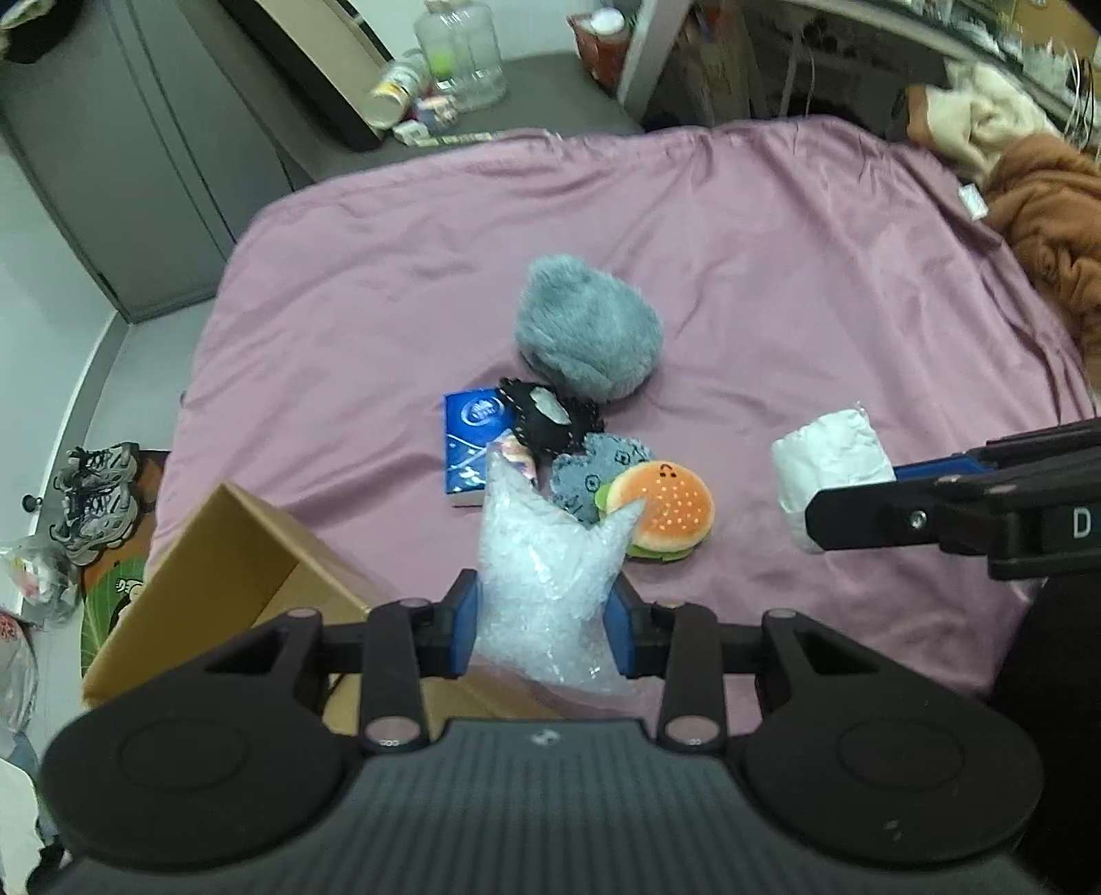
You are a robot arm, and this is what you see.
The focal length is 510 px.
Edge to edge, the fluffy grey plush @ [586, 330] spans 9 cm.
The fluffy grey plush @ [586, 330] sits 28 cm from the camera.
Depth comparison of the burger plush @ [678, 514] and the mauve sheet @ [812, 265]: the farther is the mauve sheet.
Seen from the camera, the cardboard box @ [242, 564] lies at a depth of 25 cm.
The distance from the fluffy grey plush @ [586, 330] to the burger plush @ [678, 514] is 11 cm.
